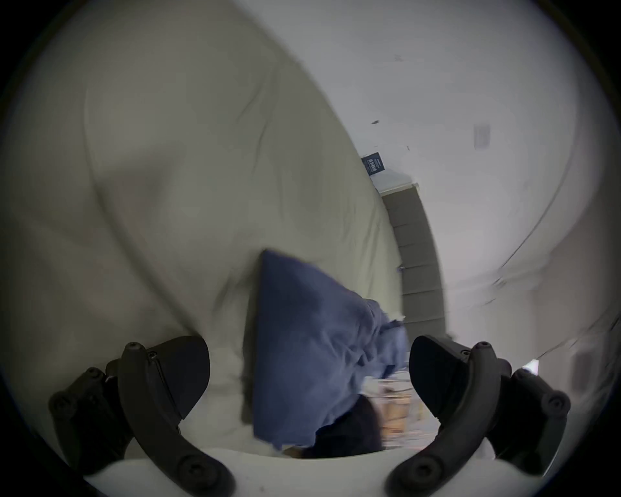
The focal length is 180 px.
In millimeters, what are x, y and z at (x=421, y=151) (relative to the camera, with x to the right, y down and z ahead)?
(783, -695, 1031)

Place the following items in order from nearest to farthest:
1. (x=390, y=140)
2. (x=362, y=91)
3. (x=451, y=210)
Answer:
(x=362, y=91) → (x=390, y=140) → (x=451, y=210)

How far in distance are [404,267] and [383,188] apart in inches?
28.45

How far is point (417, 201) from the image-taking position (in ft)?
3.90

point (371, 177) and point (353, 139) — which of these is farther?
point (371, 177)

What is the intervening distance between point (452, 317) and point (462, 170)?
181.44 inches

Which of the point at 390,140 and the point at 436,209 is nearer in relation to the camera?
the point at 390,140

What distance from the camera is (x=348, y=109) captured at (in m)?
0.85

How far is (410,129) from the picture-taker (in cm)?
90.2

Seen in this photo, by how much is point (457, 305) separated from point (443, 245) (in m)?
3.13

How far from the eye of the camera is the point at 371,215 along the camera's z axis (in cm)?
67.9

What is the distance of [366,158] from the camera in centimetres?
116.0

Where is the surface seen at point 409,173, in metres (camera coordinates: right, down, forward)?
(0.777, -0.593, 1.229)

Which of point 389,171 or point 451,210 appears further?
point 451,210

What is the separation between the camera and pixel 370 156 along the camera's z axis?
1.15 metres

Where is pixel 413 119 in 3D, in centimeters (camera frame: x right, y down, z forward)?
(63.5, -80.0, 83.1)

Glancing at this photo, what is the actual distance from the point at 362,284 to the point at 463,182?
1.60 m

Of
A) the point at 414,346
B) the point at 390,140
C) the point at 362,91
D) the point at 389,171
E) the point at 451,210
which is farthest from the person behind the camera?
the point at 451,210

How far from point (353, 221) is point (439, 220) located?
6.022 ft

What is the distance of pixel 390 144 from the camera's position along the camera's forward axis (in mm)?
1036

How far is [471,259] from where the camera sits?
7.591 feet

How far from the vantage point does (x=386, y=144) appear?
1.04 metres

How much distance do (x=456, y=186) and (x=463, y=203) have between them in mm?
301
